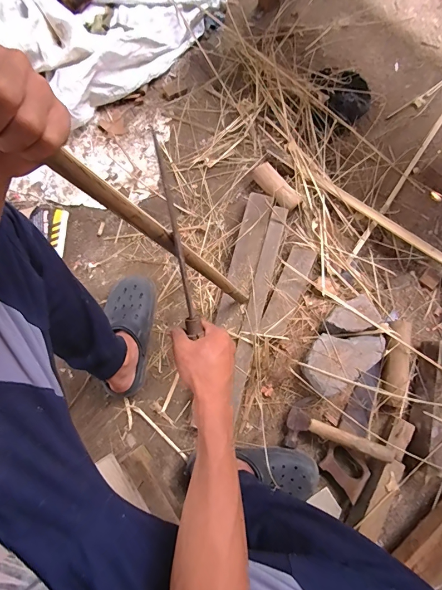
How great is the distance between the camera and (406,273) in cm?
85.1

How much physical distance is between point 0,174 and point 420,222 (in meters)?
0.888

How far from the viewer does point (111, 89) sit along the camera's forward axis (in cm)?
89.2

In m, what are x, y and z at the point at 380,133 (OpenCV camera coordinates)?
(0.421, -0.424, 0.897)

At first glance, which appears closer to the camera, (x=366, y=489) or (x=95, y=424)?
(x=366, y=489)

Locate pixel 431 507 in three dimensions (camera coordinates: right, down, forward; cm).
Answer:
(43.2, 43.5, 69.6)

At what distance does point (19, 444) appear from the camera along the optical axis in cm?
37.1

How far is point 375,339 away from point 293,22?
0.875 metres

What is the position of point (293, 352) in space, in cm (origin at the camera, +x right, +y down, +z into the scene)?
(16.9, 13.5, 79.9)

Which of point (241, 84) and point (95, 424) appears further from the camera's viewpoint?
point (241, 84)

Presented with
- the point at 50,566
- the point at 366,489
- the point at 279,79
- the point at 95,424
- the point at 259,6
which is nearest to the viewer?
the point at 50,566

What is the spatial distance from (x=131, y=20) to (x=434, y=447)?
1.281 metres

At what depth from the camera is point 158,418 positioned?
0.764m

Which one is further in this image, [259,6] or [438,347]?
[259,6]

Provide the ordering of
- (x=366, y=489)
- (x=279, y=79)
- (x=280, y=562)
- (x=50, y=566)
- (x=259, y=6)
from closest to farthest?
1. (x=50, y=566)
2. (x=280, y=562)
3. (x=366, y=489)
4. (x=279, y=79)
5. (x=259, y=6)

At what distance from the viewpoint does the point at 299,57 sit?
36.51 inches

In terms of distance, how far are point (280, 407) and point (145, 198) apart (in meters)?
0.620

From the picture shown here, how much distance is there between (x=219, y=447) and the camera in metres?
0.371

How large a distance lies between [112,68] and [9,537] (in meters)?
0.983

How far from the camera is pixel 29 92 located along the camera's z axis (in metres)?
0.229

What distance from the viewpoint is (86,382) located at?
79.6 centimetres

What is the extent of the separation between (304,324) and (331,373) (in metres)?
0.135

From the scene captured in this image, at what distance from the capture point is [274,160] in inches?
34.79
